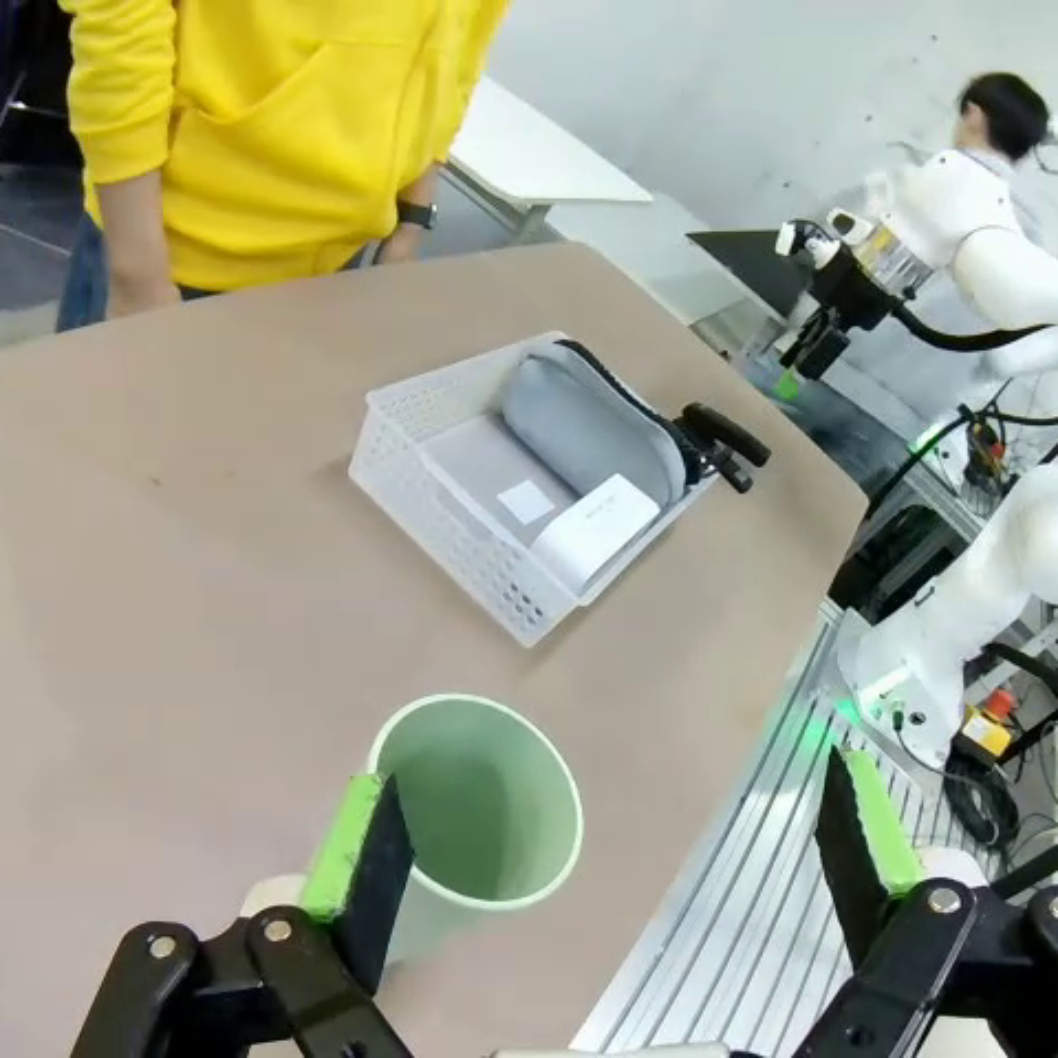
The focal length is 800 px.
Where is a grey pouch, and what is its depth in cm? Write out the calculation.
Position in the image: (567, 408)
Edge pixels: (518, 367), (675, 501)
Apparent size = sqrt((675 - 518)^2 + (501 - 367)^2) = 206 px
Real size: about 18.4 cm
Distance from the camera = focal length * real size / apparent size = 800 * 18.4 / 206 = 71.5 cm
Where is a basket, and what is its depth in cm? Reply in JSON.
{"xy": [455, 435], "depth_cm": 69.8}
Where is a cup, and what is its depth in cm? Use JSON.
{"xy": [490, 794], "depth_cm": 34.1}
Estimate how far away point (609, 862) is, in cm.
48.7
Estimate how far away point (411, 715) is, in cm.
29.7
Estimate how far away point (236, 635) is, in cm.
45.5
